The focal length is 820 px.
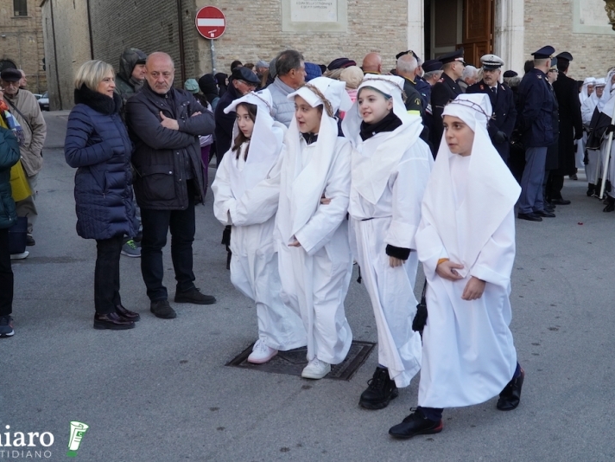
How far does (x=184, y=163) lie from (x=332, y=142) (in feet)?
6.16

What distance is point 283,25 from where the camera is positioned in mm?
19466

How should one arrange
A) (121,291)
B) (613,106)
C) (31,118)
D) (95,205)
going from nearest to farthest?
(95,205), (121,291), (31,118), (613,106)

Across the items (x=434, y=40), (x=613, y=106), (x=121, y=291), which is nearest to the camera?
(x=121, y=291)

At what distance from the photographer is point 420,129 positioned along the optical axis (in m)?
4.59

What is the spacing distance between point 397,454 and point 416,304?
91cm

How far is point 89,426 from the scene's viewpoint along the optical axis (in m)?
4.53

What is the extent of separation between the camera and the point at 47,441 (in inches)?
171

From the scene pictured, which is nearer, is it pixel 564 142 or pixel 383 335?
pixel 383 335

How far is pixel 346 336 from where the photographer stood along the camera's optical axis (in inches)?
203

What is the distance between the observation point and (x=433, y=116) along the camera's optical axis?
1093 cm

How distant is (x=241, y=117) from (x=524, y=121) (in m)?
6.19

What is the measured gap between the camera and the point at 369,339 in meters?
5.95

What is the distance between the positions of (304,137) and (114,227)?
70.9 inches

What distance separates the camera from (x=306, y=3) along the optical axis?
19500mm

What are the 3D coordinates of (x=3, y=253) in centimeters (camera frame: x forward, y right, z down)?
(610, -226, 17)

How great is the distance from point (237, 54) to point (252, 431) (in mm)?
15866

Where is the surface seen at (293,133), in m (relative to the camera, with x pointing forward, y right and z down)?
(5.06, -0.09, -0.60)

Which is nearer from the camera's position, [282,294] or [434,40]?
[282,294]

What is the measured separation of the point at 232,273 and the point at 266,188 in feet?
2.22

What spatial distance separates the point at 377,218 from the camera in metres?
4.67

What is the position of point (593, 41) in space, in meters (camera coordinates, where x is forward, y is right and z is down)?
(21.77, 7.57, -5.01)

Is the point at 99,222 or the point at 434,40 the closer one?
the point at 99,222
